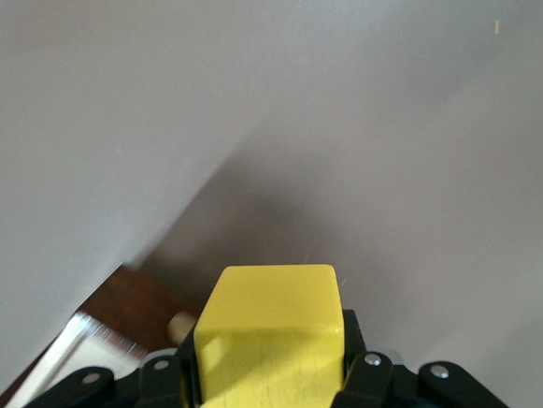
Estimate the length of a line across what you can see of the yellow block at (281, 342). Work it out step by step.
Actual span ≈ 4.7 cm
Endpoints: (194, 342), (343, 342)
Span in the image = 343 - 194 = 149 px
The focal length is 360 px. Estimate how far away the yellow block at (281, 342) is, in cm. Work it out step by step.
Depth = focal length * actual span / span in the image = 360 * 4.7 / 149 = 11.4 cm
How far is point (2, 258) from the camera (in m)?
0.420
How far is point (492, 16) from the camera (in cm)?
35.1
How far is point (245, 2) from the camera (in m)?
0.347
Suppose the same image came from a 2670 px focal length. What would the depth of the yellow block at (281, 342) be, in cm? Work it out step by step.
Depth = focal length * actual span / span in the image = 2670 * 4.7 / 149 = 84.2 cm
